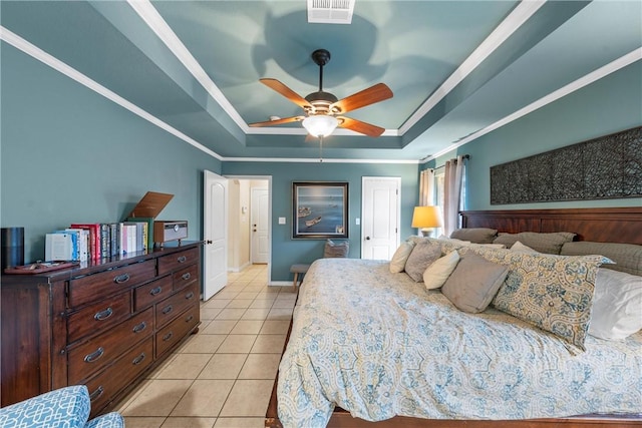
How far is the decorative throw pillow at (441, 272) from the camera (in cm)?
193.1
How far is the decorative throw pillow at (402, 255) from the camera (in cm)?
254.7
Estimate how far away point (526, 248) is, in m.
1.921
